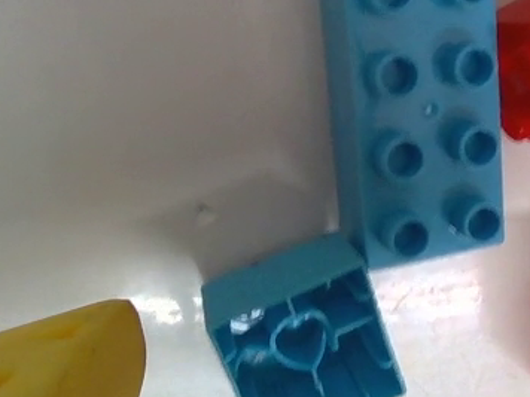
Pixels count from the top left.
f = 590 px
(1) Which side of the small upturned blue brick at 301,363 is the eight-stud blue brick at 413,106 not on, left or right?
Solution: left
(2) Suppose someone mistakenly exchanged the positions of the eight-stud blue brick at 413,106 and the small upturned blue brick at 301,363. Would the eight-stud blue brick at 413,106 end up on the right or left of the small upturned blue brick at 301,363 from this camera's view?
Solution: left
